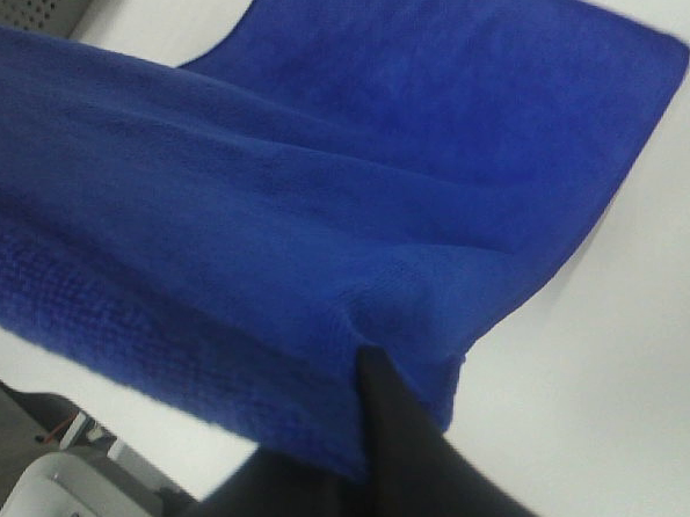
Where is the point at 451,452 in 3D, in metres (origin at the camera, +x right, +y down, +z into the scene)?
(0.015, 0.027, 0.081)

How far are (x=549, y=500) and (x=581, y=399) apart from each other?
0.236 feet

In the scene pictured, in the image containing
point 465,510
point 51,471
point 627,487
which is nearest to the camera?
point 465,510

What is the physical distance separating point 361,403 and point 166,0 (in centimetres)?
49.8

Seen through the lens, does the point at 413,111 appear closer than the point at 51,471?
Yes

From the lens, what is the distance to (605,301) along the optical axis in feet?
1.331

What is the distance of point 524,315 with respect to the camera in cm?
41.6

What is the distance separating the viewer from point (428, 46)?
0.439 metres

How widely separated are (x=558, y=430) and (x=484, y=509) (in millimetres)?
375

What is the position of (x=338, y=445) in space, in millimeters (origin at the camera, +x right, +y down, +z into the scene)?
(-1, 27, 84)

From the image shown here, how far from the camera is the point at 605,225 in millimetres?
410

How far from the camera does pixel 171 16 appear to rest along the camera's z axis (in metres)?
0.498

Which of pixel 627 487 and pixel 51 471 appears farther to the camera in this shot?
pixel 51 471

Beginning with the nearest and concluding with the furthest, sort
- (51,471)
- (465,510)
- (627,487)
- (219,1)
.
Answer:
1. (465,510)
2. (627,487)
3. (219,1)
4. (51,471)

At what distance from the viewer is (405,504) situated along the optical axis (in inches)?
2.65

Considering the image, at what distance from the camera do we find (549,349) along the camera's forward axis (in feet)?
1.349

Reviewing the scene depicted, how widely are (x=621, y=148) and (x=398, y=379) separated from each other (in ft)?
1.204

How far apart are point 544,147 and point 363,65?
15.1 cm

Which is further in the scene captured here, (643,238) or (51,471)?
(51,471)

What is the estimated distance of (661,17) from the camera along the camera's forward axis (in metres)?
0.411

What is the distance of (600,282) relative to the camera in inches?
16.05

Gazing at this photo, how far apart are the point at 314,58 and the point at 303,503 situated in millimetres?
438

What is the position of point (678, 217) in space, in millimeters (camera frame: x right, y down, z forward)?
(229, -28, 400)
